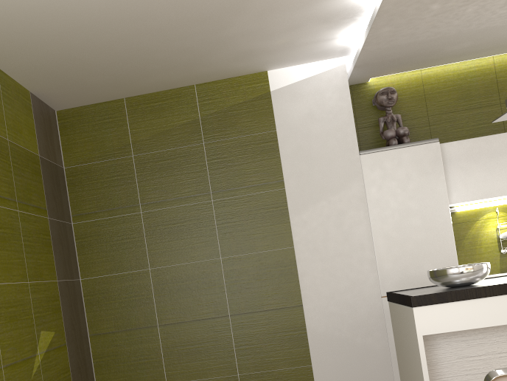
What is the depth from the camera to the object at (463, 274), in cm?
347.9
